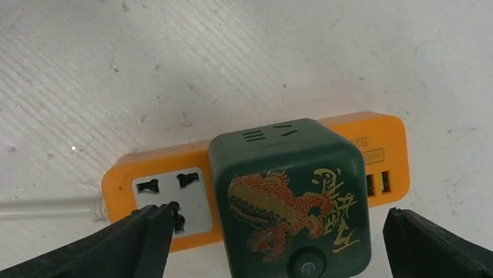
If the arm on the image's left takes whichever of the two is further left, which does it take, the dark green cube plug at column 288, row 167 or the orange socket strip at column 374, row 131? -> The dark green cube plug
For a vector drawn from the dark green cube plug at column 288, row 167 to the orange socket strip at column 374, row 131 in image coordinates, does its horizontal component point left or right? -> Right
